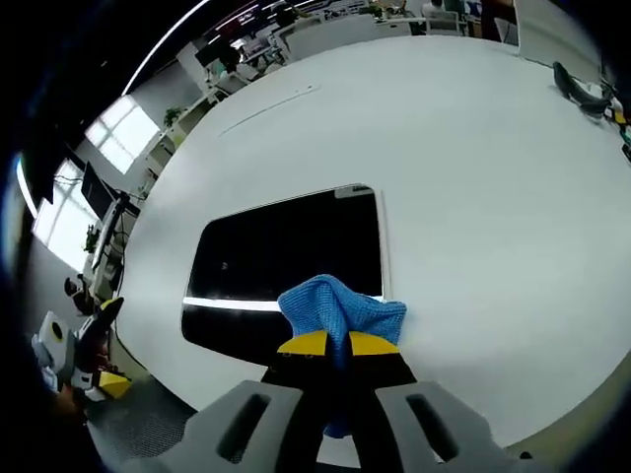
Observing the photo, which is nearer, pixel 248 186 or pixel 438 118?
pixel 438 118

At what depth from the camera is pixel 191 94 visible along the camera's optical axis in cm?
315.6

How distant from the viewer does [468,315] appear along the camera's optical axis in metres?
0.11

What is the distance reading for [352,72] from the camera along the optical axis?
1.235ft

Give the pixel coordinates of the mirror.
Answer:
(286, 266)

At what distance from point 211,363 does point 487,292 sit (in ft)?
0.82

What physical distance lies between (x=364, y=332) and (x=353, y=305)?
18mm

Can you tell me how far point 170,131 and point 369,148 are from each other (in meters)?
4.14

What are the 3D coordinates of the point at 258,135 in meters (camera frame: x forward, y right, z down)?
(0.343, -0.130, -0.199)

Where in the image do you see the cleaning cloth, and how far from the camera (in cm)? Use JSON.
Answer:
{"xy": [340, 310], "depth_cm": 11.2}

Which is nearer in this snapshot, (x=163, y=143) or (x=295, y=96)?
(x=295, y=96)

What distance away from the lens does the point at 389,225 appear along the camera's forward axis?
162 mm

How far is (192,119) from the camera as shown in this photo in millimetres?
2687

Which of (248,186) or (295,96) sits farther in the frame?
(295,96)

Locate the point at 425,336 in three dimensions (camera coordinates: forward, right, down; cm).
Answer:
(11.5, 6.5, 6.4)

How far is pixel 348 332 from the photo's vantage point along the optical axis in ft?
0.35

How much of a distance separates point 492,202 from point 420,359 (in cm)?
14.0

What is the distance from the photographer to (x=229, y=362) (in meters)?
0.15

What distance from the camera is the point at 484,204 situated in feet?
0.45
